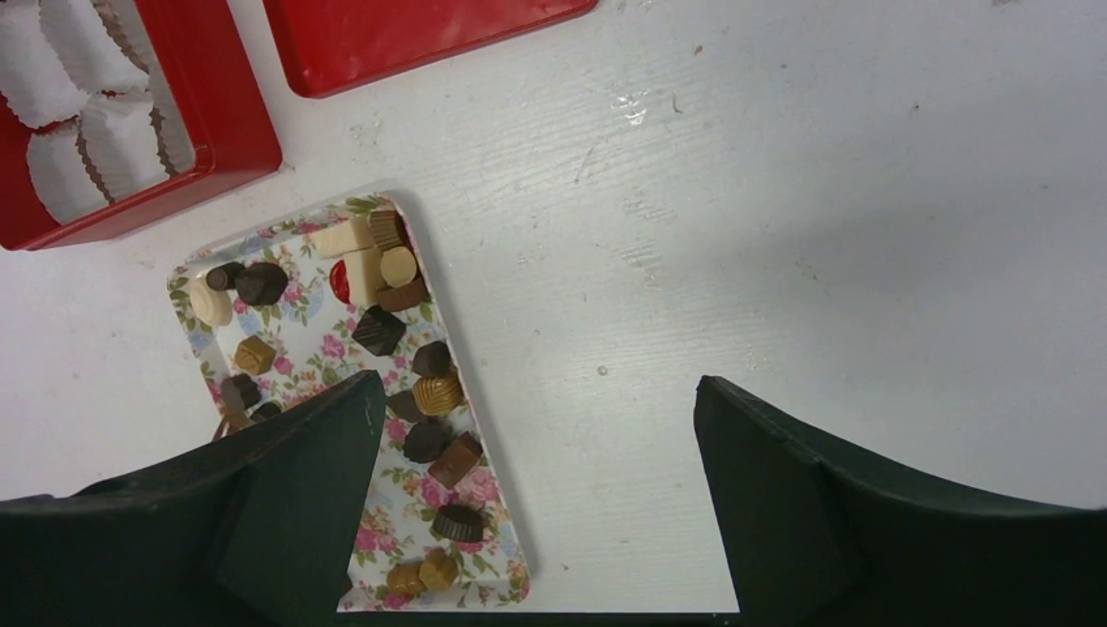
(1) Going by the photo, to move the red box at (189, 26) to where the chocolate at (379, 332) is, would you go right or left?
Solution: right
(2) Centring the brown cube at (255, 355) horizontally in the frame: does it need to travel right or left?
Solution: right
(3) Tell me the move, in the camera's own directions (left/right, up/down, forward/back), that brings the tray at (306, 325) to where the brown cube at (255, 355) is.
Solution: 3.9 cm left, 2.2 cm down and 0.4 cm forward
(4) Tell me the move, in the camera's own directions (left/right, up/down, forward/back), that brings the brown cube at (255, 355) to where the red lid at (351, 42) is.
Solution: 9.3 cm right, 19.2 cm up and 6.9 cm back
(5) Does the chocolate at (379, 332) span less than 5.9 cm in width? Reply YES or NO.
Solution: YES
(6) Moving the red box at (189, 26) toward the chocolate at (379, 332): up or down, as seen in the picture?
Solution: down
